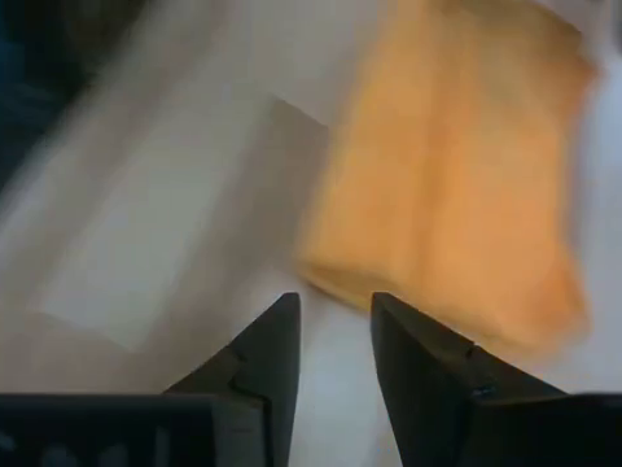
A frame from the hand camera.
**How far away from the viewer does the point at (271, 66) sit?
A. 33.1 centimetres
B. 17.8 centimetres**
B

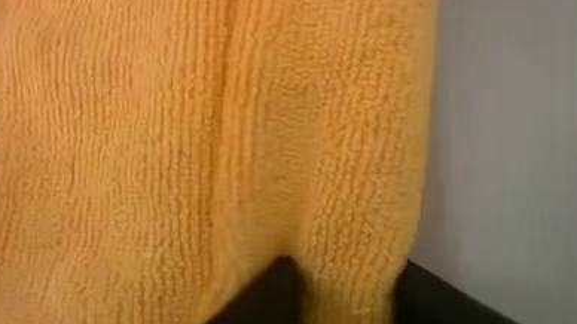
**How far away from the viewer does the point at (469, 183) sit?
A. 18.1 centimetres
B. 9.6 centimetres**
B

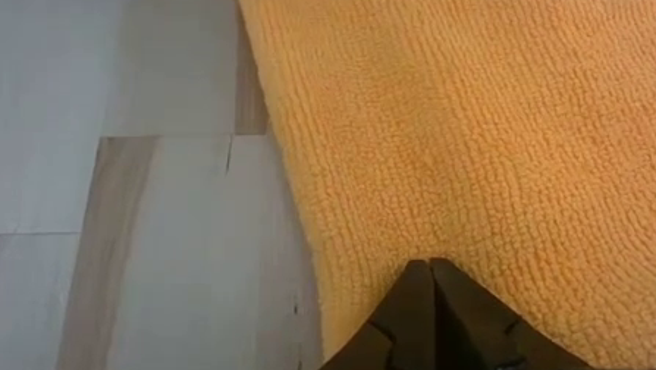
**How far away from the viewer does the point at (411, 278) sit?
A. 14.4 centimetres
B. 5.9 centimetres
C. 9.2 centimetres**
C

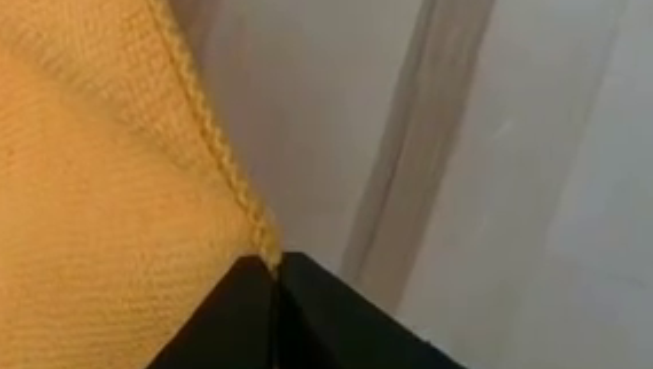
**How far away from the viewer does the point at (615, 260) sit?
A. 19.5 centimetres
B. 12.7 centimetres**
A

